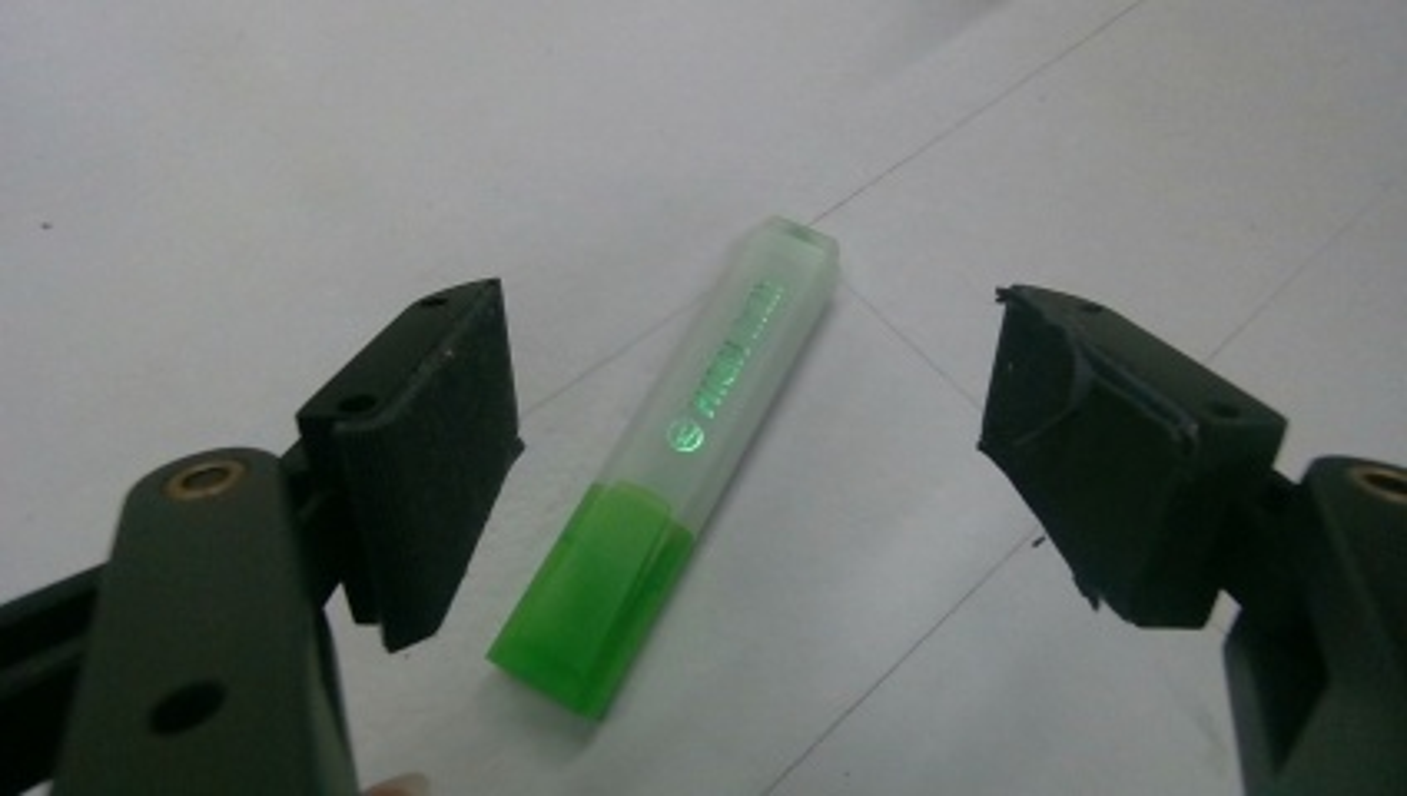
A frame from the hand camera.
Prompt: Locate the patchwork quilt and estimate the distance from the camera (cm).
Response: I can't tell, because I don't see any patchwork quilt.

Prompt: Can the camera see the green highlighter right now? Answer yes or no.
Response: yes

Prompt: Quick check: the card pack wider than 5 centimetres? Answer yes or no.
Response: I'd need a view that shows the card pack, and this one doesn't.

